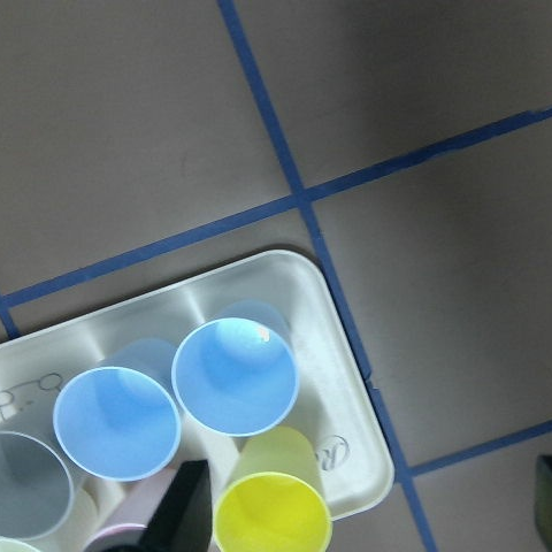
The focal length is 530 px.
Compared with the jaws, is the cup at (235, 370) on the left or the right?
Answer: It's left for the cup at (235, 370).
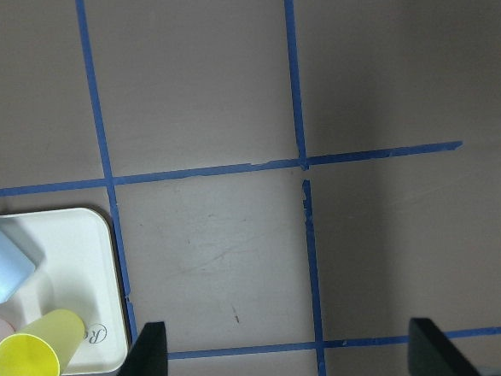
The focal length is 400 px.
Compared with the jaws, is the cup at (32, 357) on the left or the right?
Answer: It's left for the cup at (32, 357).
